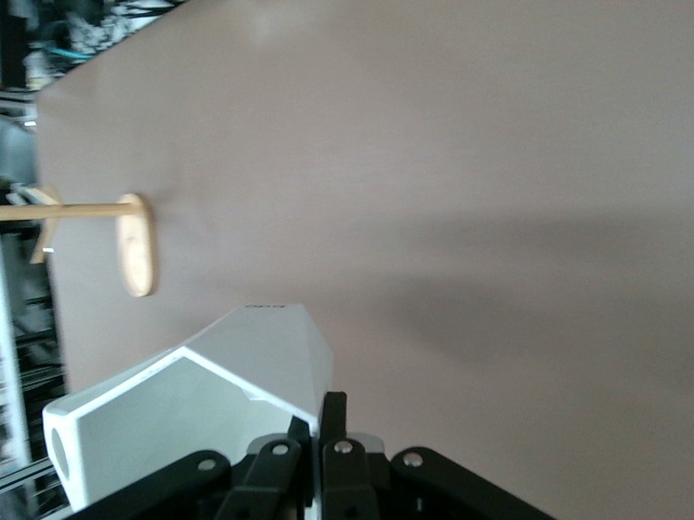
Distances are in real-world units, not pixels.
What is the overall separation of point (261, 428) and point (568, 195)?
28.1 centimetres

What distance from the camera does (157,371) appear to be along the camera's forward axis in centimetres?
15.7

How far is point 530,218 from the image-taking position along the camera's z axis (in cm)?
34.8

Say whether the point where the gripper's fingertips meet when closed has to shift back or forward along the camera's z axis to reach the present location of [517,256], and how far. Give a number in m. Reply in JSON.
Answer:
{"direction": "forward", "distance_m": 0.196}

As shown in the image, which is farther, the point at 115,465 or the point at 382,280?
the point at 382,280

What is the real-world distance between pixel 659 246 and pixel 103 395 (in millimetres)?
343

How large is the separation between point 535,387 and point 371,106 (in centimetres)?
31.6

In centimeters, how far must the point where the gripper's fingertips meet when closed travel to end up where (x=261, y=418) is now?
4.6

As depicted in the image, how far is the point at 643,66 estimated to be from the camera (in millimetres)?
284

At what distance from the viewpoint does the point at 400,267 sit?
44.4 cm

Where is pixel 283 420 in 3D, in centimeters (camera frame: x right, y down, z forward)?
(-3.1, 7.5, 19.6)

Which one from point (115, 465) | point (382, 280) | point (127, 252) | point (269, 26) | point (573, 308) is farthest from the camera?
point (127, 252)

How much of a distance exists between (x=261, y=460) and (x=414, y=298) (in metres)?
0.339

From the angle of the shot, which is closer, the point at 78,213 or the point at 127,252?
the point at 78,213

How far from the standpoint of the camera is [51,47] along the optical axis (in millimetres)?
1069

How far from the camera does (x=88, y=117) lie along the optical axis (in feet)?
3.295

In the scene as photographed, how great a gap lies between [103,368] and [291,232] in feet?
3.175

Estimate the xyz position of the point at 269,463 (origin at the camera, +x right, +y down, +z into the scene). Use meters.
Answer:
(-0.021, 0.053, 0.110)

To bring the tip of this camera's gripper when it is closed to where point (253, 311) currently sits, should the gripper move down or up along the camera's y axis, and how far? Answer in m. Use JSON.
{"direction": "up", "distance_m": 0.036}

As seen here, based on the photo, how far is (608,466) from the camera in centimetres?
33.3

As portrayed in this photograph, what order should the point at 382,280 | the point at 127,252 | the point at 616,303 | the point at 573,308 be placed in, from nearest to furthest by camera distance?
the point at 616,303, the point at 573,308, the point at 382,280, the point at 127,252

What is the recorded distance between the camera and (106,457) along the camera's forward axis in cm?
15.3

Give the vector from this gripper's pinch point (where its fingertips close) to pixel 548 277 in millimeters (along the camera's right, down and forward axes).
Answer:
(174, -46, 181)

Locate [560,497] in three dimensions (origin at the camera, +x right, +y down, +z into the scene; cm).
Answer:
(18.3, 20.6, 36.2)

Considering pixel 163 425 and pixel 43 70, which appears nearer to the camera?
pixel 163 425

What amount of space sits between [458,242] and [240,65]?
408 mm

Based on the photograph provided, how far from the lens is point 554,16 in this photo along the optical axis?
315 mm
